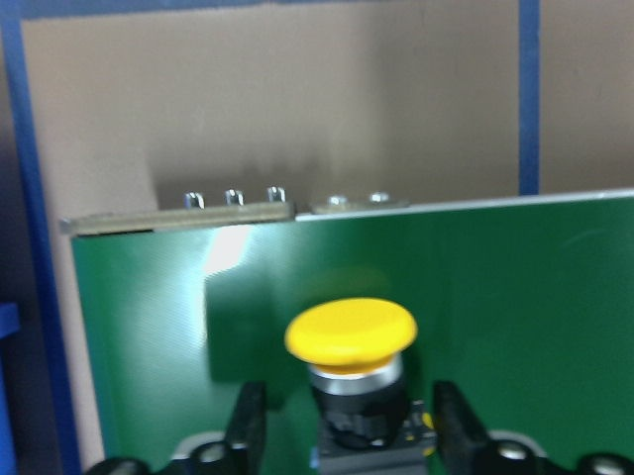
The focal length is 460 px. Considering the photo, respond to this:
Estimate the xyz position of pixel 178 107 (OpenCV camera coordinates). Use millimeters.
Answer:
(-66, -62, 215)

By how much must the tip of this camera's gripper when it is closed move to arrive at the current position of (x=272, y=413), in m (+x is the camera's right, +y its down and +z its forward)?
(-0.029, 0.004, 0.003)

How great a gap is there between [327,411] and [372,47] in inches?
6.39

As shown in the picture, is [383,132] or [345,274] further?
[383,132]

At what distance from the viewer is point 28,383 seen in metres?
0.230

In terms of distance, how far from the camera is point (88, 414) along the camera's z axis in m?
0.233

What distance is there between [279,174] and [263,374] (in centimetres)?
9.8

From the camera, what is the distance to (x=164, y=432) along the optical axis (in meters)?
0.162

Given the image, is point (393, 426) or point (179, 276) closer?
point (393, 426)

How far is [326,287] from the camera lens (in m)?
0.157

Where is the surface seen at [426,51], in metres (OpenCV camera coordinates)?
(0.050, -0.088, 0.215)

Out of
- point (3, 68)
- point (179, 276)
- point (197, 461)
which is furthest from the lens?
point (3, 68)

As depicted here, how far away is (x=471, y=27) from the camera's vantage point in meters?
0.214

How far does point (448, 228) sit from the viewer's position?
155mm

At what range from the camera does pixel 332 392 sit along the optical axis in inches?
5.13

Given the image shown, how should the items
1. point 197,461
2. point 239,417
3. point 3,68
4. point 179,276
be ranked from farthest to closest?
1. point 3,68
2. point 179,276
3. point 239,417
4. point 197,461

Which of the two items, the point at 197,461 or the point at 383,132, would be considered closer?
the point at 197,461

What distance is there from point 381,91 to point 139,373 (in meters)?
0.159

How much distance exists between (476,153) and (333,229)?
0.105 meters

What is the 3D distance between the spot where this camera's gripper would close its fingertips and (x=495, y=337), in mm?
55

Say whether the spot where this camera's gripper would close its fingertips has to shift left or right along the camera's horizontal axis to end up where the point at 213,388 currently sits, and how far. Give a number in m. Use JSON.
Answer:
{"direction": "left", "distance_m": 0.050}

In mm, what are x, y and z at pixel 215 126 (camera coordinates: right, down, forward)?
(-49, -53, 216)

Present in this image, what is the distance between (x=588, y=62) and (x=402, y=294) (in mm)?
154

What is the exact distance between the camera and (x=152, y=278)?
0.154 metres

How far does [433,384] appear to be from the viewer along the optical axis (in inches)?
6.27

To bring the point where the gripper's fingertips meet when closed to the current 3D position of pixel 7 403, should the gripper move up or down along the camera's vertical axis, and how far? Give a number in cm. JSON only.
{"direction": "down", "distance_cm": 2.6}

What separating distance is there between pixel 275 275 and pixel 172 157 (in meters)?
0.097
